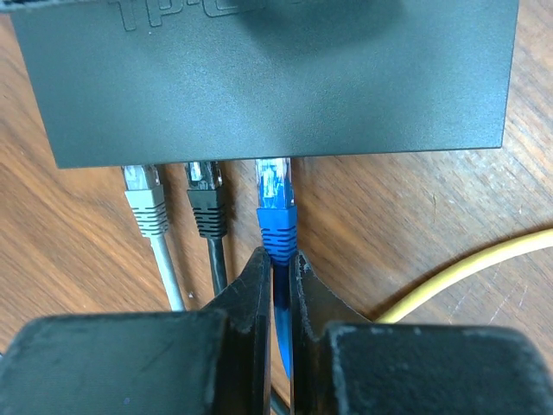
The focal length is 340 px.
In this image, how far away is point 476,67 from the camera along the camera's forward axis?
0.293 ft

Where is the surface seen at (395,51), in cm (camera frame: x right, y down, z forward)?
(3.1, -4.4, 9.2)

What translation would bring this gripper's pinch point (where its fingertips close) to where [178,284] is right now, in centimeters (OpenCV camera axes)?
(-4.9, 1.7, 1.4)

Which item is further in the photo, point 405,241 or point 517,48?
point 405,241

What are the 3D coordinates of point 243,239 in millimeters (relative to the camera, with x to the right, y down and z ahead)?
(-18, 12, 155)

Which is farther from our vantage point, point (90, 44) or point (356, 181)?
point (356, 181)

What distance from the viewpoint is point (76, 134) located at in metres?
0.120

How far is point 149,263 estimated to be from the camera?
173 mm

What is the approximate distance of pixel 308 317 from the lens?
0.078m

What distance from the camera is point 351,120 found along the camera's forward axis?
0.329 ft

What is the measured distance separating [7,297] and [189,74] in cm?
20.1

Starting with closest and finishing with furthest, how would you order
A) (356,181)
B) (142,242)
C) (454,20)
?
1. (454,20)
2. (356,181)
3. (142,242)

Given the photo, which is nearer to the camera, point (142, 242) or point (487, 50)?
point (487, 50)

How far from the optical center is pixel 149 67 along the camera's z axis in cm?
10.7

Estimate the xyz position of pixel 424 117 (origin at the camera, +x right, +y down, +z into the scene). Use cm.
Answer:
(4.0, -2.7, 9.6)

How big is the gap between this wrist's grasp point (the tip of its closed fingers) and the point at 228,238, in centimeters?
2.6

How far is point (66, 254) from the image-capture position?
18.5 cm

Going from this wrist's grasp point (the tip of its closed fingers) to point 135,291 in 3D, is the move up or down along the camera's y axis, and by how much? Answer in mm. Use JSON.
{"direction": "down", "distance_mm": 25}

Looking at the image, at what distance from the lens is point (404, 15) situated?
0.293 ft

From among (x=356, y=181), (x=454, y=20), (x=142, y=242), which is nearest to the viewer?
(x=454, y=20)

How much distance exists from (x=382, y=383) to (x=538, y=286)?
0.448 feet

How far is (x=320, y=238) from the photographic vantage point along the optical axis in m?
0.146

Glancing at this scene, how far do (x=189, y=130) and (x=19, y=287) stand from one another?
17.5 cm

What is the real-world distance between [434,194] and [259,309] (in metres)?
0.083

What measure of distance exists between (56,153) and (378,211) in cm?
12.4

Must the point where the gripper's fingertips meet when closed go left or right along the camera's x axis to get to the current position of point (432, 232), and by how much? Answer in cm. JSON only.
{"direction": "right", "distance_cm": 6.0}

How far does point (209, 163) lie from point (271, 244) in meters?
0.038
